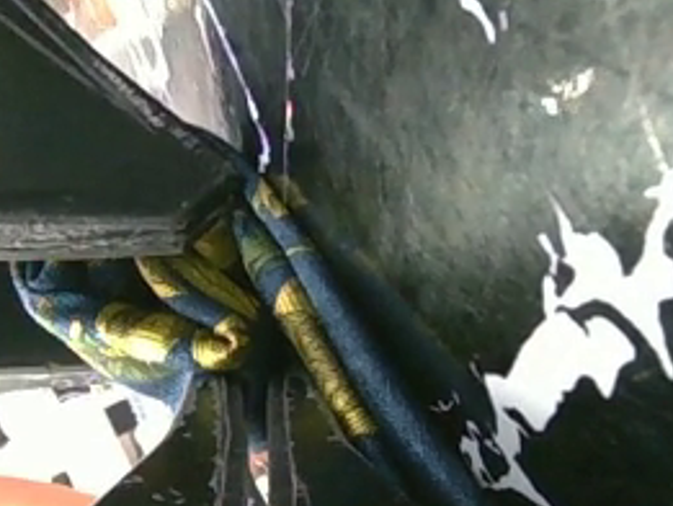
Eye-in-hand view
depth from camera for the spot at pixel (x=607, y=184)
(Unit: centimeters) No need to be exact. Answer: 6 centimeters
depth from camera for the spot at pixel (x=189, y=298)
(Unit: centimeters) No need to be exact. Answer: 14 centimeters
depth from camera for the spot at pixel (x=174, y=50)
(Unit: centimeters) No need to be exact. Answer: 15 centimeters
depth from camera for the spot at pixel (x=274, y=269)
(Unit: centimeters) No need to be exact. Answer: 13 centimeters
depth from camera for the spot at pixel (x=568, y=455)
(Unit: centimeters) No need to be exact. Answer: 9 centimeters
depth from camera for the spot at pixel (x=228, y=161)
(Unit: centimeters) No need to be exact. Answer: 13 centimeters
